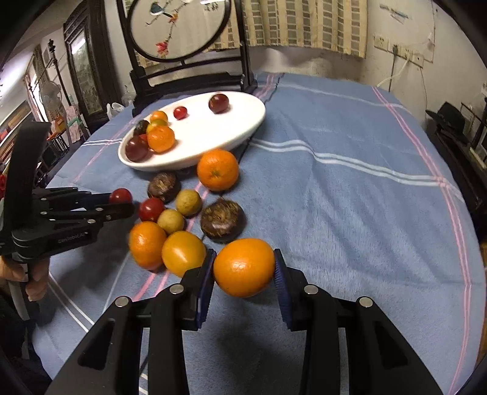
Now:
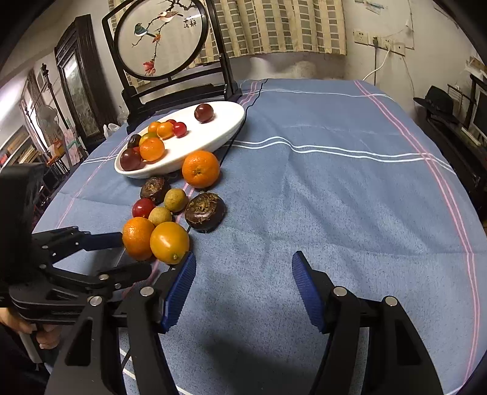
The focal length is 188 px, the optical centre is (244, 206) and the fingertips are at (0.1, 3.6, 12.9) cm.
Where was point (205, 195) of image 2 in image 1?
[224, 203]
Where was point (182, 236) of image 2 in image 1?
[199, 251]
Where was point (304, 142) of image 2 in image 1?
[326, 150]
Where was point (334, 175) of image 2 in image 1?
[356, 192]
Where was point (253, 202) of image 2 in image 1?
[274, 213]
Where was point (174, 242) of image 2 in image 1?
[191, 257]
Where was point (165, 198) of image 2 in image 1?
[177, 199]
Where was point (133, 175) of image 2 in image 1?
[140, 167]
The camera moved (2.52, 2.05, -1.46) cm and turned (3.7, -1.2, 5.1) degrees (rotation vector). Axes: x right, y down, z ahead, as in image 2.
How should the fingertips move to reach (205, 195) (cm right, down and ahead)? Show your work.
In image 1: (224, 203)
Lens distortion: small
Without the rotation = (224, 203) rotated by (-3.7, 1.2, -5.1) degrees = (228, 217)
Disparity in x = 228 - 205 = 23 px
Pixels from centre = 228 - 244 = -16 px
Depth = (focal length * move right - pixels from centre * move ahead) / disparity = (188 * 2.52 - (-16) * (-1.46)) / 23 = (473.76 - 23.36) / 23 = 450.4 / 23 = 19.6 cm
Right of the camera = (x - centre x) * depth / focal length = (205 - 244) * 19.6 / 188 = -4.1 cm
Down from the camera = (y - centre y) * depth / focal length = (195 - 206) * 19.6 / 188 = -1.1 cm
From the fingertips = (right, down, depth) - fingertips = (-4.1, -1.1, 19.6) - (0.1, 3.6, 12.9) = (-4.2, -4.7, 6.7) cm
Would closing now pinch that exact spot? no
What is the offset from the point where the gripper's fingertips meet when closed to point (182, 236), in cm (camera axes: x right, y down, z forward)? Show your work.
In image 1: (199, 251)
Lens distortion: small
Without the rotation = (199, 251) rotated by (-3.7, 1.2, -5.1) degrees = (207, 268)
Disparity in y = 268 - 236 = 32 px
Pixels from centre = 268 - 206 = 62 px
Depth = (focal length * move down - pixels from centre * move ahead) / disparity = (188 * 2.05 - 62 * (-1.46)) / 32 = (385.4 - (-90.52)) / 32 = 475.92 / 32 = 14.9 cm
Right of the camera: about -5.2 cm
Down from the camera: about 2.5 cm
From the fingertips = (right, down, depth) - fingertips = (-5.2, 2.5, 14.9) - (0.1, 3.6, 12.9) = (-5.3, -1.1, 2.0) cm
Would closing now pinch that exact spot? no
